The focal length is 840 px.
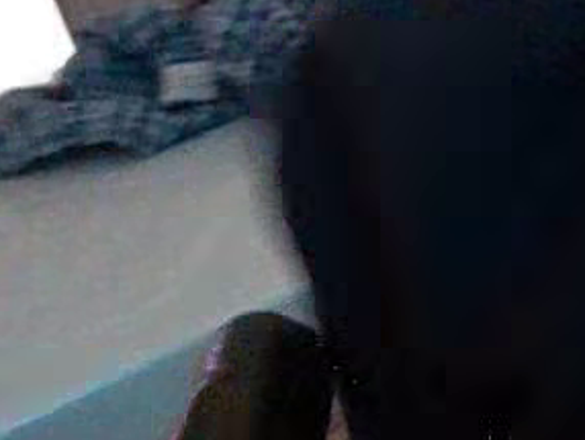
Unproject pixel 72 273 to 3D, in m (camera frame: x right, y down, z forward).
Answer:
(-0.107, 0.027, 0.416)

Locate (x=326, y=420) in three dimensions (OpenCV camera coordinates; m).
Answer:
(0.003, 0.021, 0.085)

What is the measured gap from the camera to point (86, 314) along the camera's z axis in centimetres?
36.4

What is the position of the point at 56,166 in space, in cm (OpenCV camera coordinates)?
(-16.1, -3.4, 59.7)

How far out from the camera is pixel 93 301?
377 mm

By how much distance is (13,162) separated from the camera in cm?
59.2

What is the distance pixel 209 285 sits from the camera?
357 millimetres

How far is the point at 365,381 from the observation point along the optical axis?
0.09m

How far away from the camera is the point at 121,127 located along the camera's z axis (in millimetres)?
559

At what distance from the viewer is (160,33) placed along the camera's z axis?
0.64m

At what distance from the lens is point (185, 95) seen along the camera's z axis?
0.58 metres

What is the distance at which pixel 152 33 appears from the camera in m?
0.64
